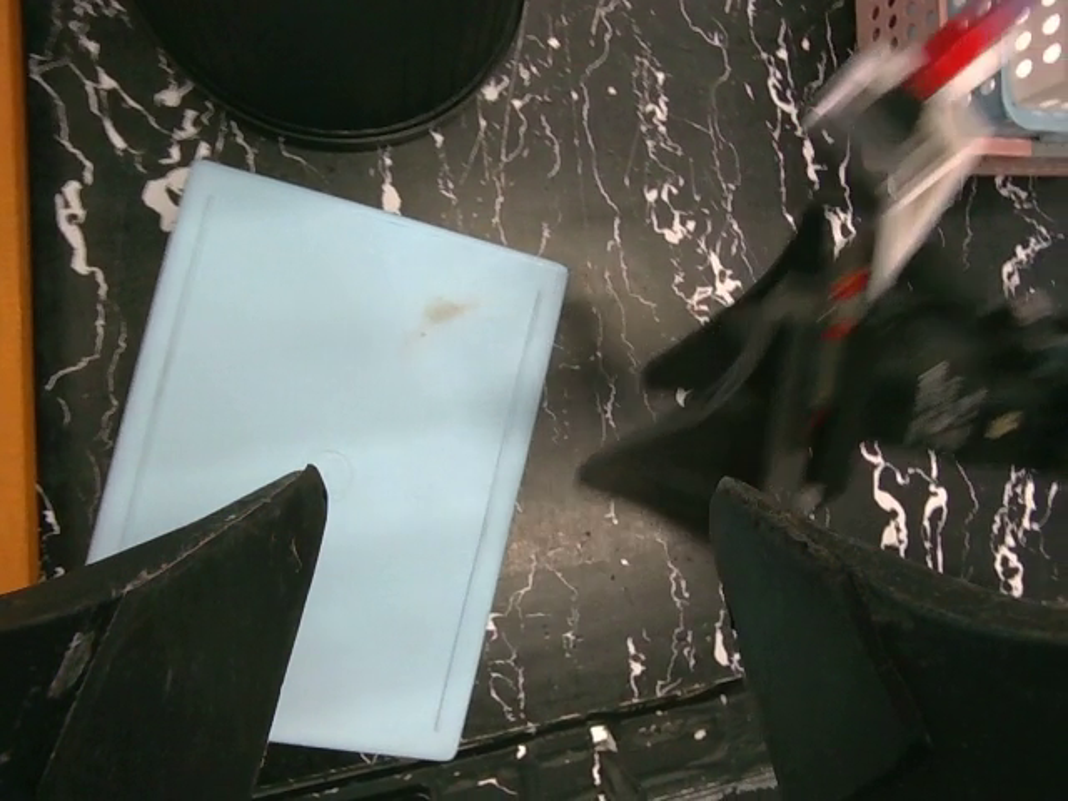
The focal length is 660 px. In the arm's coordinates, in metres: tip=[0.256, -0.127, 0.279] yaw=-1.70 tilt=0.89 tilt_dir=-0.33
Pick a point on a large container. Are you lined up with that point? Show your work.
Large container: at (354, 74)
Going straight down, the gripper lands at: (433, 441)
Offset right in the picture ≈ -0.041 m
Offset up in the picture ≈ 0.190 m
Picture right, in the arm's axes = (cos(yaw), sin(yaw)) = (cos(-1.70), sin(-1.70)) = (-0.129, -0.992)
Picture up, in the arm's axes = (-sin(yaw), cos(yaw)) = (0.992, -0.129)
Move = offset right × picture right + offset up × picture up = -0.041 × (-0.129, -0.992) + 0.190 × (0.992, -0.129) = (0.194, 0.016) m
New position = tip + move = (0.256, -0.127) + (0.194, 0.016) = (0.450, -0.111) m
Length of the move = √(0.194² + 0.016²) = 0.195 m
Lined up (within 0.02 m)? 0.195 ≥ 0.02, so no
